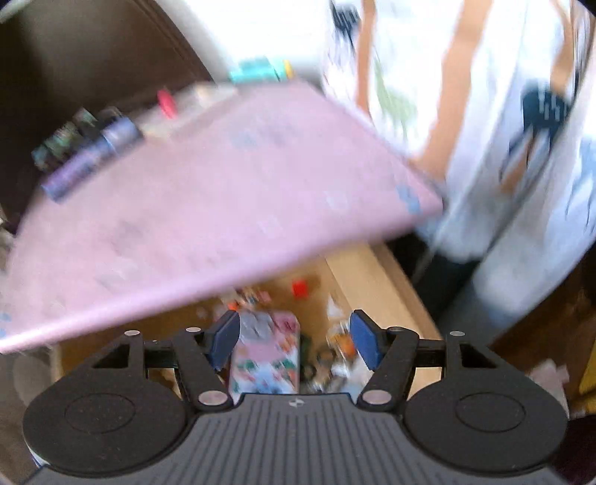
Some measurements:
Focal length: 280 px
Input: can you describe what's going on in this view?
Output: a black gripper with blue fingertips is in front of an open wooden drawer full of small odds and ends, including a pink patterned item. above it is a pink surface with a few things lying toward the back, and a white curtain with animals and tree trunks on it hangs to the right.
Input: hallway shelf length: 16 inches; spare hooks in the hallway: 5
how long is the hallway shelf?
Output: 16 inches
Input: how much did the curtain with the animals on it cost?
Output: i can't tell what the curtain cost from a photo.
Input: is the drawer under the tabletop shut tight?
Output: no, the drawer is open and you can see small things inside it.
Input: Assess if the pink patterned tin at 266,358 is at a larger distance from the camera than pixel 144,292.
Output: Yes.
